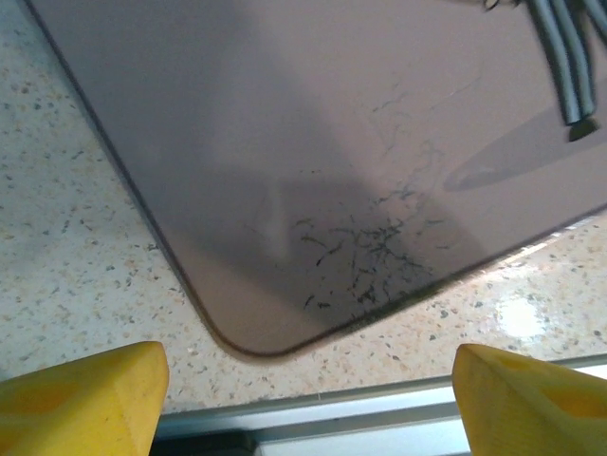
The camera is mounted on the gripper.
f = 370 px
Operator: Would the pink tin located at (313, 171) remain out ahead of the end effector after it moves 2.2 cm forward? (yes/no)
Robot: no
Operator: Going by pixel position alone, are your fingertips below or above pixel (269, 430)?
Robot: above
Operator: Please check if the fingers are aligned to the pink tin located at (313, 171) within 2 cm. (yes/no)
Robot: no
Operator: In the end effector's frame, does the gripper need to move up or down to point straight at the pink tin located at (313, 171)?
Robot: up
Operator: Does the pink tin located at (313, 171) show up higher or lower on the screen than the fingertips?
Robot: higher
